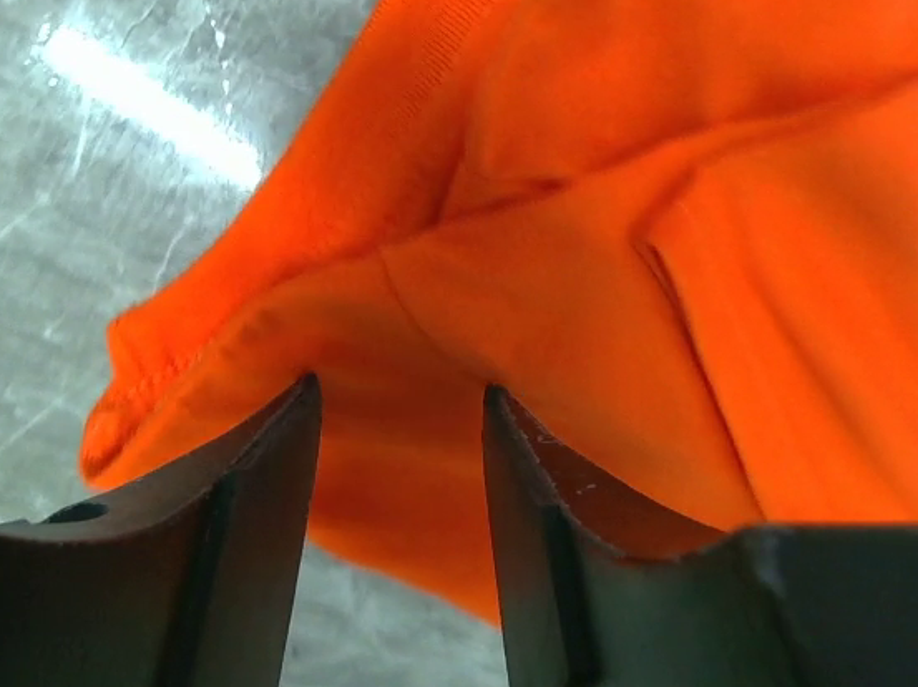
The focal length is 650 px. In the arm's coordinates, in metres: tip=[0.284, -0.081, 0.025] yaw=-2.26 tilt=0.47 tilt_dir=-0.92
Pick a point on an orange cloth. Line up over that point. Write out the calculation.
Orange cloth: pixel (625, 171)
Spot straight below the gripper: (399, 392)
Gap right in the image ≈ 0.045 m
Gap up in the image ≈ 0.052 m
Image right, in the arm's axes = (cos(yaw), sin(yaw)) = (cos(-2.26), sin(-2.26)) = (-0.636, -0.772)
Image up, in the arm's axes = (-sin(yaw), cos(yaw)) = (0.772, -0.636)
Move = gap right × image right + gap up × image up = 0.045 × (-0.636, -0.772) + 0.052 × (0.772, -0.636) = (0.012, -0.068) m
Target = tip + move = (0.284, -0.081) + (0.012, -0.068) = (0.296, -0.149) m
Length of the move = √(0.012² + (-0.068)²) = 0.069 m
Already lined up (within 0.02 m)? 0.069 ≥ 0.02, so no
